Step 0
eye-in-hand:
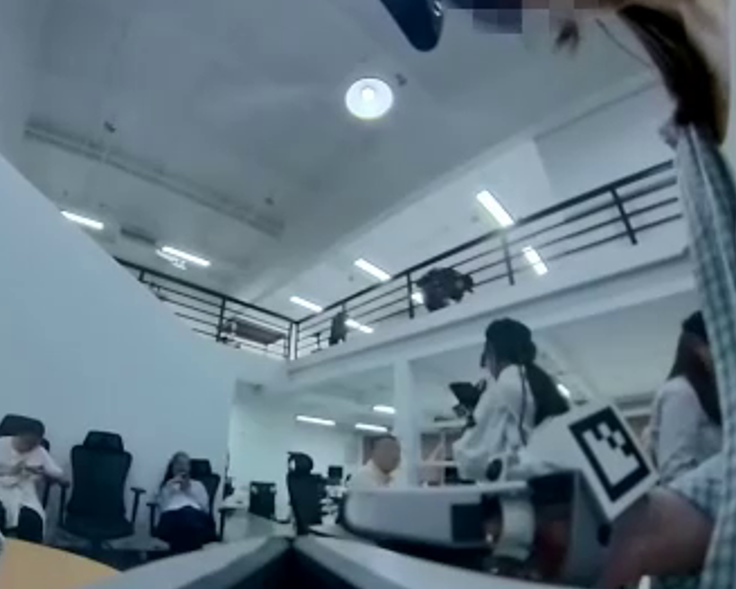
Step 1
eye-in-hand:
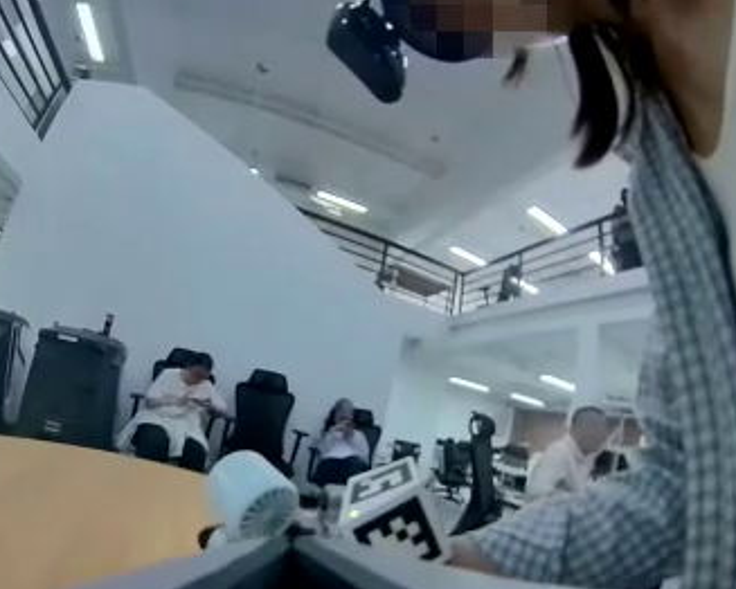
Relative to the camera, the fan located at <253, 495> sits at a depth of 0.19 m.
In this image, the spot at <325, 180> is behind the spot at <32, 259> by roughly 4.75 m.
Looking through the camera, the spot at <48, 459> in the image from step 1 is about 0.38 m away.
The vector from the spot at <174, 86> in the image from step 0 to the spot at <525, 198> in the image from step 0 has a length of 5.21 m.
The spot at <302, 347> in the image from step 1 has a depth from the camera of 2.68 m.
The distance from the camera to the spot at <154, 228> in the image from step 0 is 5.70 m.
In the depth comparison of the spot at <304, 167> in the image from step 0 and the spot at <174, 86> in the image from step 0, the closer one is the spot at <174, 86> in the image from step 0.
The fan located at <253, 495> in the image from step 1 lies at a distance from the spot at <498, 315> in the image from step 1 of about 4.50 m.
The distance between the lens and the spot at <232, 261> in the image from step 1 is 2.58 m.
